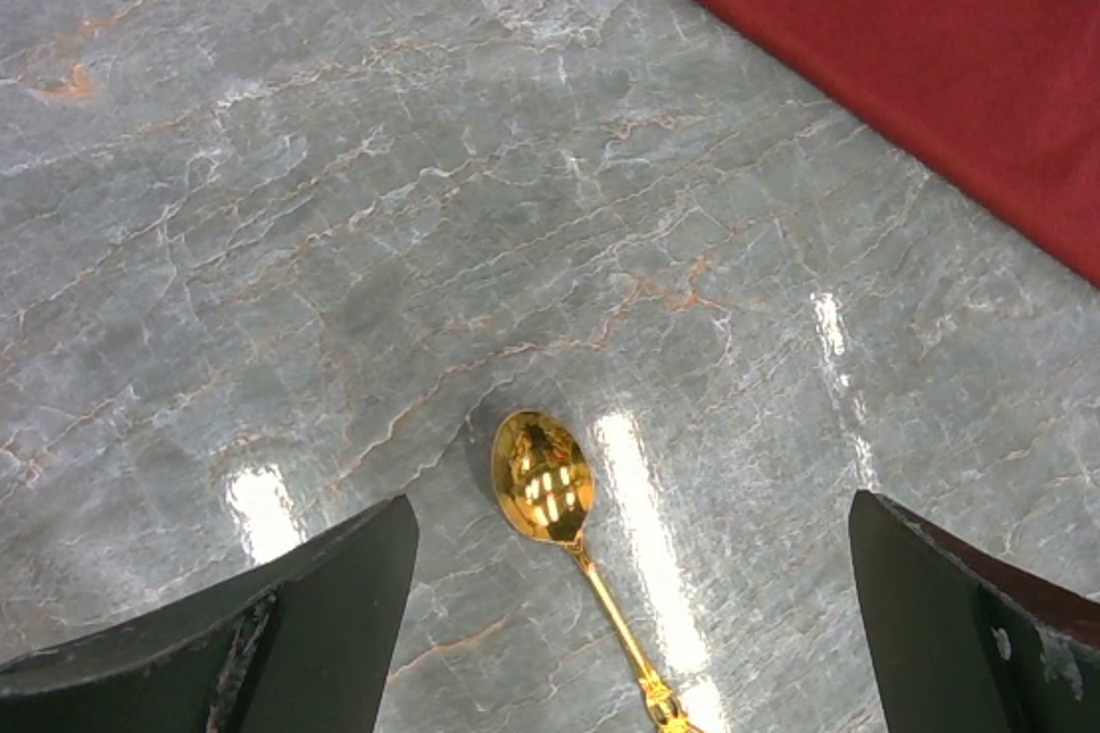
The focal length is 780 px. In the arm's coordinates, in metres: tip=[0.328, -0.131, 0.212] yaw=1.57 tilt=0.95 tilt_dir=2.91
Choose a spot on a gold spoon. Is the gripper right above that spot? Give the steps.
Gold spoon: pixel (542, 478)
Going straight down, the gripper lands at: (507, 476)
Error right in the image ≈ 0.013 m
Error up in the image ≈ -0.001 m
Image right, in the arm's axes = (cos(yaw), sin(yaw)) = (cos(1.57), sin(1.57)) = (0.001, 1.000)
Image up, in the arm's axes = (-sin(yaw), cos(yaw)) = (-1.000, 0.001)
Move = error right * image right + error up * image up = 0.013 * (0.001, 1.000) + (-0.001) * (-1.000, 0.001) = (0.001, 0.013) m
New position = tip + move = (0.328, -0.131) + (0.001, 0.013) = (0.329, -0.118) m
Length of the move = sqrt(0.001^2 + 0.013^2) = 0.013 m
Lined up (within 0.02 m)? 0.013 < 0.02, so yes
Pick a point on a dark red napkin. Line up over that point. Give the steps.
Dark red napkin: pixel (1075, 78)
Going straight down, the gripper lands at: (507, 476)
Error right in the image ≈ 0.325 m
Error up in the image ≈ 0.219 m
Image right, in the arm's axes = (cos(yaw), sin(yaw)) = (cos(1.57), sin(1.57)) = (0.001, 1.000)
Image up, in the arm's axes = (-sin(yaw), cos(yaw)) = (-1.000, 0.001)
Move = error right * image right + error up * image up = 0.325 * (0.001, 1.000) + 0.219 * (-1.000, 0.001) = (-0.219, 0.325) m
New position = tip + move = (0.328, -0.131) + (-0.219, 0.325) = (0.109, 0.194) m
Length of the move = sqrt((-0.219)^2 + 0.325^2) = 0.392 m
Lined up before the move (within 0.02 m)? 0.392 >= 0.02, so no
